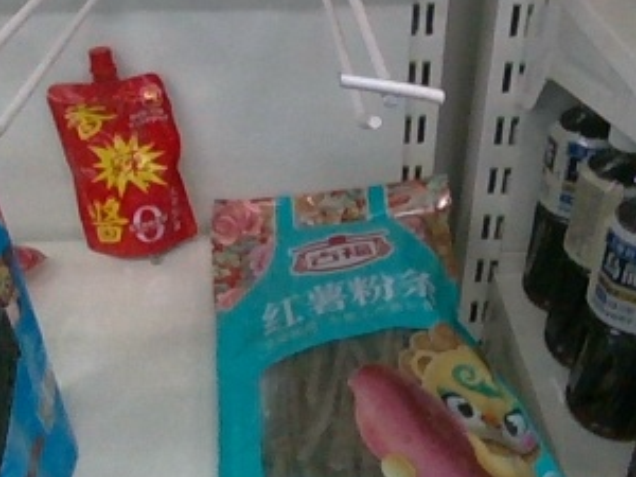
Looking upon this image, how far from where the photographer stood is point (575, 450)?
63.6cm

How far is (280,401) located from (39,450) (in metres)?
0.149

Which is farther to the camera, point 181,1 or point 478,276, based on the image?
point 478,276

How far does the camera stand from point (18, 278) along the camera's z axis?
50.0 centimetres

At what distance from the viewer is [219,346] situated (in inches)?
24.00

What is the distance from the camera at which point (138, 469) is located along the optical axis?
54.4 centimetres

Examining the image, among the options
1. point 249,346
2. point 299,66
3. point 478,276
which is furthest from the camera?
point 478,276

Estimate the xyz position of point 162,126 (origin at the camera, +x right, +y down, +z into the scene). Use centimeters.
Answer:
(-12.5, -9.0, 67.6)

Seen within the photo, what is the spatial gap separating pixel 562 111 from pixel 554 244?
0.357 ft

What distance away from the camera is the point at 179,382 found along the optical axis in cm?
60.6

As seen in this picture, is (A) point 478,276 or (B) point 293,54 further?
(A) point 478,276

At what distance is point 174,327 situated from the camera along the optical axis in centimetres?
65.4

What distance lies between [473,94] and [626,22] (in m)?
0.217

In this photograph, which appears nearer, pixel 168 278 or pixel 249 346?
pixel 249 346

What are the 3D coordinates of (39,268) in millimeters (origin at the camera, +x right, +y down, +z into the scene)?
(-233, 25, 711)

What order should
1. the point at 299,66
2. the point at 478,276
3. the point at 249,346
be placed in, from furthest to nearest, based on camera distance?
the point at 478,276 → the point at 299,66 → the point at 249,346

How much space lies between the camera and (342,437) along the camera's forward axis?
0.516 m

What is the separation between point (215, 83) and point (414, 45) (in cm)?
16.3

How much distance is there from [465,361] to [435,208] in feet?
0.590

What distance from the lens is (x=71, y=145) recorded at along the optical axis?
2.228 feet

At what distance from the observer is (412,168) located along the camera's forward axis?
0.746m

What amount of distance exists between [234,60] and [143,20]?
0.077 m

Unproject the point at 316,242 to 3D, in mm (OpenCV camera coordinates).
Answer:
(-2, 3, 679)
